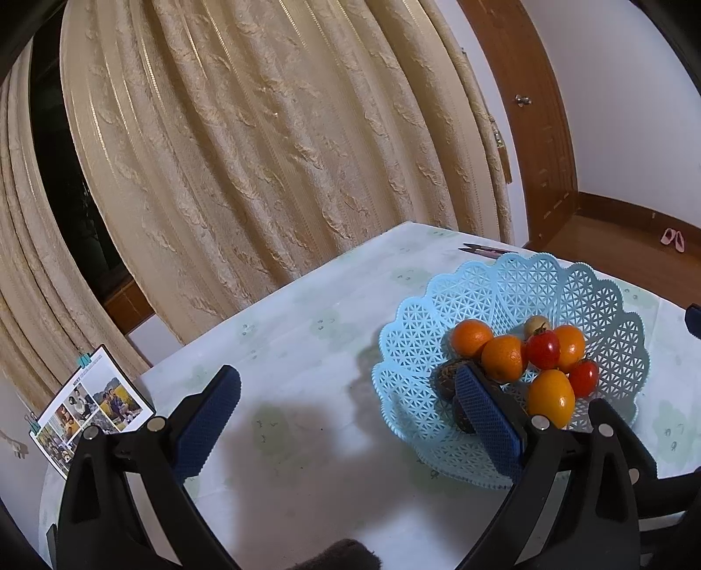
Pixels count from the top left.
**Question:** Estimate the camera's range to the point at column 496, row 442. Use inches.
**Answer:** 2.6

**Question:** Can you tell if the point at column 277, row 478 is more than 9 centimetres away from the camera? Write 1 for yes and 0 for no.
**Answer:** 1

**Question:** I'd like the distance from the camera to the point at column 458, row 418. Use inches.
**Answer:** 6.2

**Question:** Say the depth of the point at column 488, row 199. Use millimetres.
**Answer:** 806

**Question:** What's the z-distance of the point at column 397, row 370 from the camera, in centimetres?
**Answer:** 19.9

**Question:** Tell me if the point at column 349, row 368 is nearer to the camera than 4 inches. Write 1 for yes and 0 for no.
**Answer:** 0

